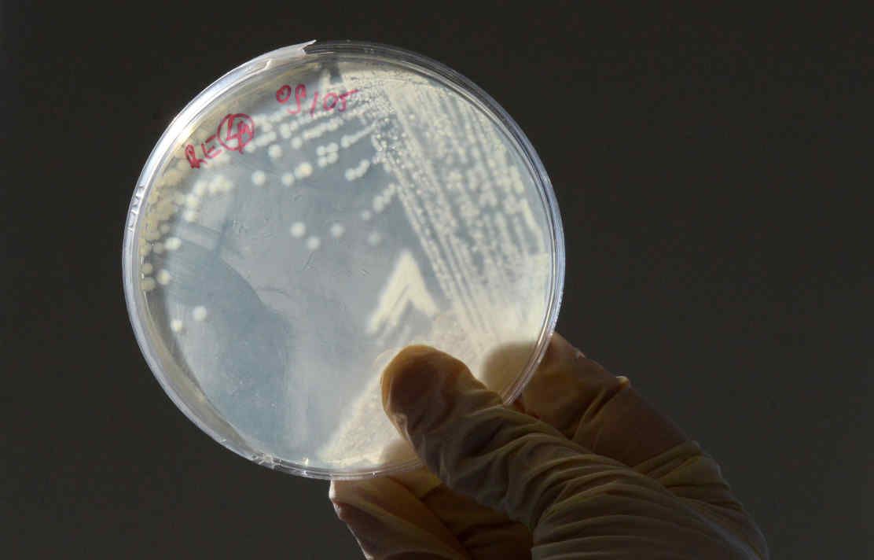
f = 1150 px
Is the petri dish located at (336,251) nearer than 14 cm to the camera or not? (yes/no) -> No
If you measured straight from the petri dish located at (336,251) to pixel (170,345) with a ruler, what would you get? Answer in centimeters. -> 4.0
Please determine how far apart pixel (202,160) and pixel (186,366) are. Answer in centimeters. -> 4.3
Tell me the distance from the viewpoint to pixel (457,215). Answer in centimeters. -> 24.0
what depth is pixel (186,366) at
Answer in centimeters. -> 24.1
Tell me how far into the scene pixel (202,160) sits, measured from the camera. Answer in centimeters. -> 23.5
